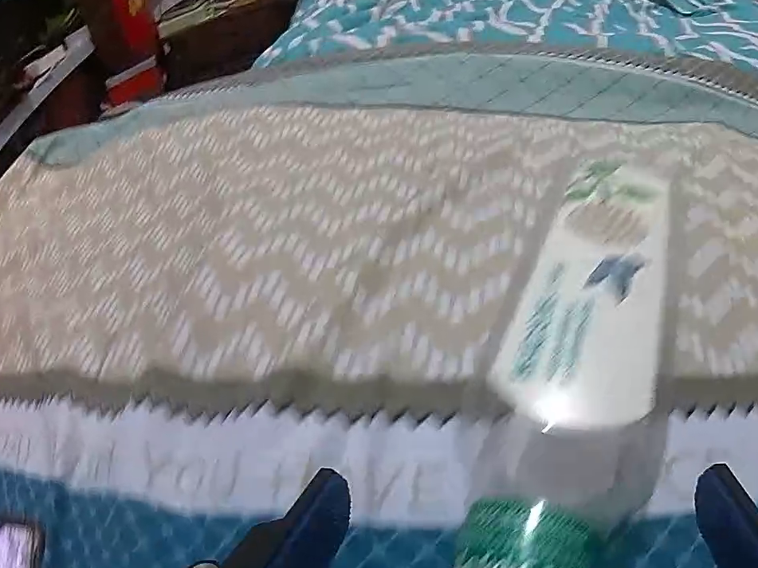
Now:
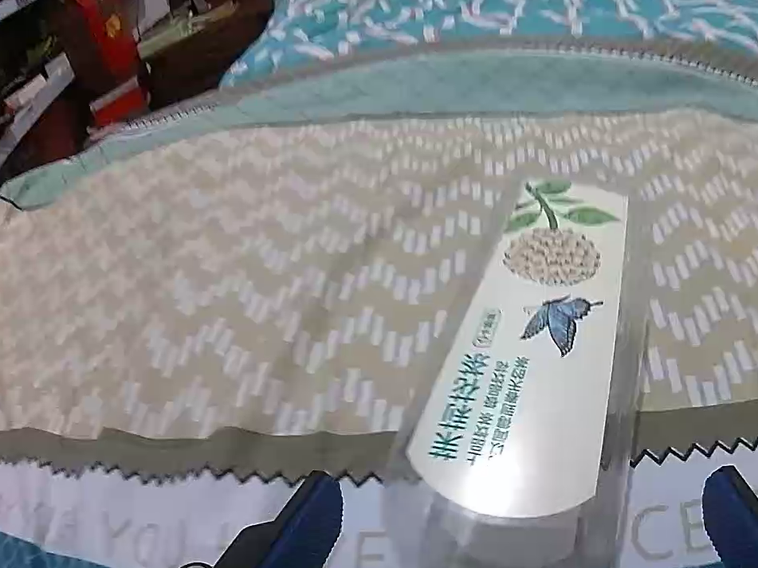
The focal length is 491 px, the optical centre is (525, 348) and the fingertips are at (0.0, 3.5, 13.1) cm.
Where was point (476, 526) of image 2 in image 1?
[548, 439]
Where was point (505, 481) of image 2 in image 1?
[579, 397]
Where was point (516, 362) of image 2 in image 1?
[582, 305]
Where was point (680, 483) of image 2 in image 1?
[704, 437]
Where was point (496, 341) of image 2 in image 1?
[564, 288]
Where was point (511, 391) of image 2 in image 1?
[579, 327]
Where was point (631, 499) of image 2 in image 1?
[666, 442]
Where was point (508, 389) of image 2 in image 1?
[576, 326]
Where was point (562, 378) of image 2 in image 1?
[618, 321]
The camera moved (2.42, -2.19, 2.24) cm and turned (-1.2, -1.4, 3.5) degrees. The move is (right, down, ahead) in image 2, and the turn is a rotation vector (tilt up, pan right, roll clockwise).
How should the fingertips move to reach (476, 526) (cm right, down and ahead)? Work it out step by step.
In image 1: (548, 439)
Lens distortion: too large to triangulate
Depth: about 11.2 cm
Right of the camera: about -1.2 cm
Down from the camera: about 4.3 cm
Offset = (right, down, depth) - fingertips = (-1.2, 4.3, 11.2) - (0.0, 3.5, 13.1) = (-1.2, 0.8, -1.9) cm
If I closed now, would that point be between the fingertips? yes
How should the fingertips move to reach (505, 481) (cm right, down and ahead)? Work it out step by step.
In image 1: (579, 397)
Lens distortion: small
Without the rotation = (579, 397) rotated by (1.2, 1.4, -3.5) degrees = (594, 383)
Disparity in y = 383 - 481 = -98 px
Pixels from centre = 383 - 348 = 35 px
Depth = (focal length * move down - pixels from centre * move ahead) / disparity = (491 * (-2.19) - 35 * 2.24) / (-98) = (-1075.29 - 78.4) / (-98) = -1153.69 / (-98) = 11.8 cm
Right of the camera = (x - centre x) * depth / focal length = (505 - 525) * 11.8 / 491 = -0.5 cm
Down from the camera = (y - centre y) * depth / focal length = (481 - 348) * 11.8 / 491 = 3.2 cm
Offset = (right, down, depth) - fingertips = (-0.5, 3.2, 11.8) - (0.0, 3.5, 13.1) = (-0.5, -0.3, -1.3) cm
If I closed now, would that point be between the fingertips? yes
